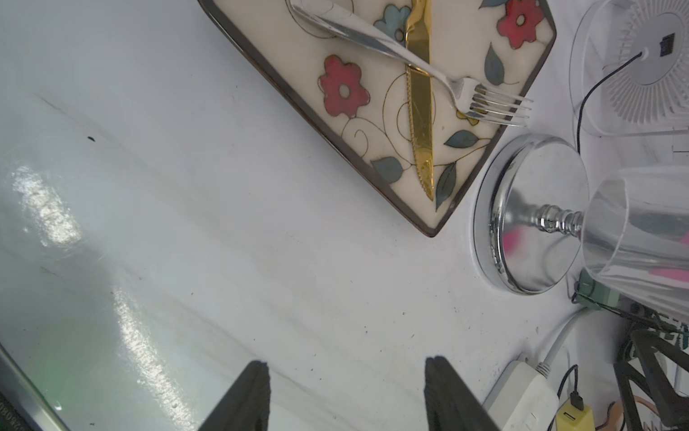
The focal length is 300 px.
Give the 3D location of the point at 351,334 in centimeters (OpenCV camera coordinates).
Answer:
(0.5, 8.7, 24.4)

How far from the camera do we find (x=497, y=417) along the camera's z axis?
0.34m

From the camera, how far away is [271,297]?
0.20 meters

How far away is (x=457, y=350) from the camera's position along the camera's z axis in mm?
310

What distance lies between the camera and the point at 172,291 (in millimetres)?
174

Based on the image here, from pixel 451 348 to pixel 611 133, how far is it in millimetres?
306

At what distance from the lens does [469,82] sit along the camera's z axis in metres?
0.23

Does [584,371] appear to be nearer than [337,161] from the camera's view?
No

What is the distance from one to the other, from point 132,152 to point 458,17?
0.23 metres

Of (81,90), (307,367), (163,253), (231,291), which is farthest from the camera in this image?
(307,367)

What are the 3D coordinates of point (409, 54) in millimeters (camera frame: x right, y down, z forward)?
(43, -102, 201)

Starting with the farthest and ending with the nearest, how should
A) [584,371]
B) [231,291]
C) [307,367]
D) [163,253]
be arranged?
1. [584,371]
2. [307,367]
3. [231,291]
4. [163,253]

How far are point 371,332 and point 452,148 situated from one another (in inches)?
5.91

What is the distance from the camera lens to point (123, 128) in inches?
5.76

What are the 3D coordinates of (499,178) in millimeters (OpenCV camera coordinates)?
(141, -33, 284)

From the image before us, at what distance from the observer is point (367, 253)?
23.7 centimetres

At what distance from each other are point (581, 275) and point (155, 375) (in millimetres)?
462

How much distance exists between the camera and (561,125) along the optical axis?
12.92 inches

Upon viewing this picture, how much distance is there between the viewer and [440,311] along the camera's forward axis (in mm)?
289

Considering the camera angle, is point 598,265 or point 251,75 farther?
point 598,265

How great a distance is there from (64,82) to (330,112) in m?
0.14

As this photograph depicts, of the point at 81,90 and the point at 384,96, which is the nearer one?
the point at 81,90

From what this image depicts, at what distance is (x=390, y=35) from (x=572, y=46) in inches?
9.33
